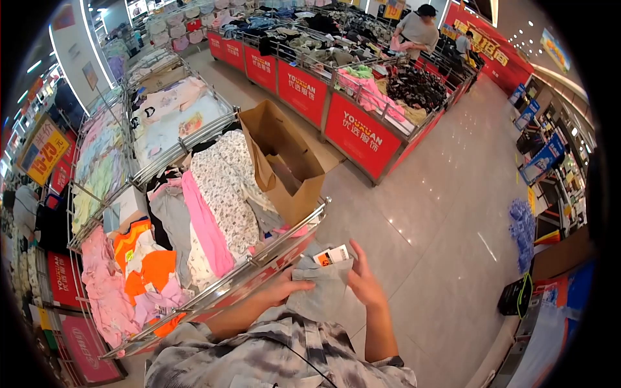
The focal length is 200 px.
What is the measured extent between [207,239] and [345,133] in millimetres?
1402

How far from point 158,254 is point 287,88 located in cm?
194.4

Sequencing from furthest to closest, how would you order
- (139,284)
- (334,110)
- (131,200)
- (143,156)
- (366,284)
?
1. (334,110)
2. (143,156)
3. (131,200)
4. (139,284)
5. (366,284)

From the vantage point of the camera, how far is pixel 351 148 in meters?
1.701

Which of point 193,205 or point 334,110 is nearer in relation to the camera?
point 193,205

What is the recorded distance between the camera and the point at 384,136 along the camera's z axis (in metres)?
1.300

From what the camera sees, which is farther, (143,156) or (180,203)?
(143,156)

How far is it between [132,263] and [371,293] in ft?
3.257

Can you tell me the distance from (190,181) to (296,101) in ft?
5.059

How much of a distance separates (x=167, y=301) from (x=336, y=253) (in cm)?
74.2

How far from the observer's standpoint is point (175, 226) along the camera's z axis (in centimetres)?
78.8

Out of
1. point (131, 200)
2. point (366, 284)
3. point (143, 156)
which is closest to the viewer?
point (366, 284)

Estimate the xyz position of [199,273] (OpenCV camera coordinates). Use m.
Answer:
(-0.420, 0.317, 0.717)

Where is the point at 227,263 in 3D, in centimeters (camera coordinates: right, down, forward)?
(-29.3, 26.4, 74.0)

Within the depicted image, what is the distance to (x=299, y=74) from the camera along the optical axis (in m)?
1.603

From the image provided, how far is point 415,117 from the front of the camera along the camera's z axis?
1.222 meters

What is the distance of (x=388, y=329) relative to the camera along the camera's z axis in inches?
14.04

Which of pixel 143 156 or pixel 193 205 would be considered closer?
pixel 193 205

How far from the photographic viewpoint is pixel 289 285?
37.8cm

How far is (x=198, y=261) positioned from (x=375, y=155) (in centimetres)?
144.5

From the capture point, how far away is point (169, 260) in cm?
71.2

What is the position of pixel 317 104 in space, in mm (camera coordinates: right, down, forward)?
(170, -880, 1715)

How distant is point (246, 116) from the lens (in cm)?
52.9
